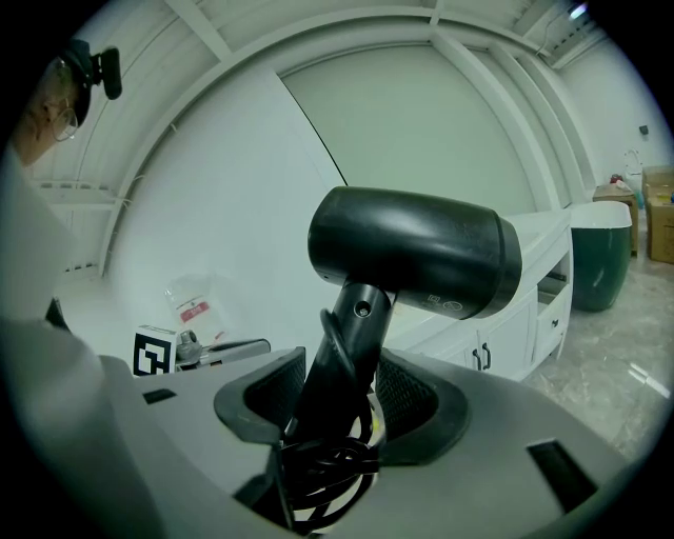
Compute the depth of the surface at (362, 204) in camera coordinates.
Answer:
8.9cm
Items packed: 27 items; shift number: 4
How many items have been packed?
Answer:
27 items
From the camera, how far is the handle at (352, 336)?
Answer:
9.1cm
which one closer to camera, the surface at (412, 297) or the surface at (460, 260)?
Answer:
the surface at (460, 260)
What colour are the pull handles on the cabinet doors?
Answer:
Black
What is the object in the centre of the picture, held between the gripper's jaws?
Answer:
It is a hair dryer.
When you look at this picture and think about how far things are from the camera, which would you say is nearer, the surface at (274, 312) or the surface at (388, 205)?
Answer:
the surface at (388, 205)
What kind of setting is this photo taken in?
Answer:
An indoor room with white walls
